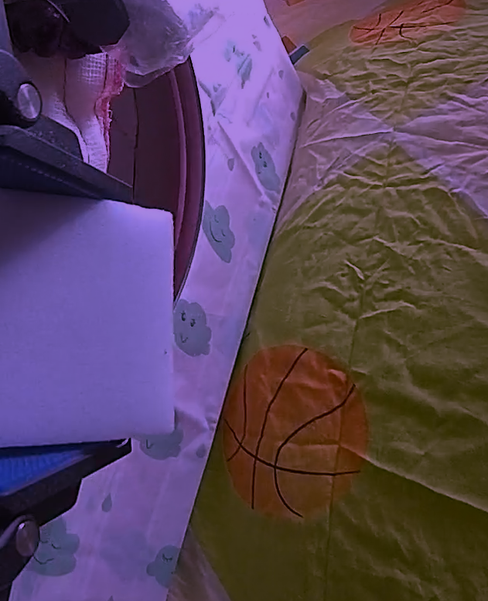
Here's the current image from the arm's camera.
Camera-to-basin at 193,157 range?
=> 28.5 centimetres
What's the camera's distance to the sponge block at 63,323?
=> 9.5 centimetres
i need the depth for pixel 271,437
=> 38.2 centimetres
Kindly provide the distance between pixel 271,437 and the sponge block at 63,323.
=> 31.3 centimetres
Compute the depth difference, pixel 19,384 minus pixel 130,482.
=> -24.6 centimetres
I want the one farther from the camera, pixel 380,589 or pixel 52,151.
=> pixel 380,589
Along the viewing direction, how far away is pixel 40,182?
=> 9.0 centimetres
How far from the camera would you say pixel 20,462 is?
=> 8.2 centimetres
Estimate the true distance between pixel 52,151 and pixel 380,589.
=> 33.4 centimetres
